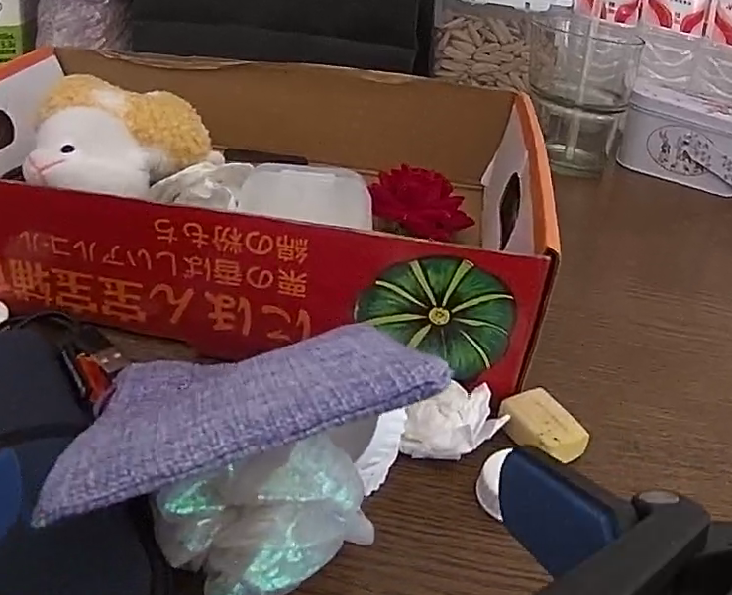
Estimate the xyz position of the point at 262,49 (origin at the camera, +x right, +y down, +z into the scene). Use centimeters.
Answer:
(-8.4, -21.0, 59.6)

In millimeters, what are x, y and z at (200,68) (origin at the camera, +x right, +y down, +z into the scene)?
(-108, -153, 466)

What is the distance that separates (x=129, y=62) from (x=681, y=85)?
0.464 meters

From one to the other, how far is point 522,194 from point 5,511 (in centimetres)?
28.9

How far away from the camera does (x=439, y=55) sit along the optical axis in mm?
579

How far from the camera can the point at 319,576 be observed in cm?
21.6

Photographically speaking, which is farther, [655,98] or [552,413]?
[655,98]

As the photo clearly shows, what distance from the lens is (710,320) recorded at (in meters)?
0.373

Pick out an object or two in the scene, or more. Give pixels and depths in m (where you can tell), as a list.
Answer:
- glass [582,92]
- red rose [418,200]: 0.393 m
- purple cloth [251,421]: 0.156 m
- yellow block [544,421]: 0.271 m
- plush toy [112,145]: 0.339 m
- shiny plastic wrapper [261,520]: 0.168 m

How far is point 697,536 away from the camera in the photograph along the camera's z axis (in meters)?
0.083

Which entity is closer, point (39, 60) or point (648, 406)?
point (648, 406)

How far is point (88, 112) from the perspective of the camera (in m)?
0.354

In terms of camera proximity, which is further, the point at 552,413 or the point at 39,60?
the point at 39,60

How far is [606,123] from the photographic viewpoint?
20.24 inches

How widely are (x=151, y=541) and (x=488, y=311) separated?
143 millimetres

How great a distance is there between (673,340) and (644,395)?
0.056 meters

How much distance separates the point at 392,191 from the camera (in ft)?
1.309

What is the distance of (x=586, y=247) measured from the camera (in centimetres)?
43.1
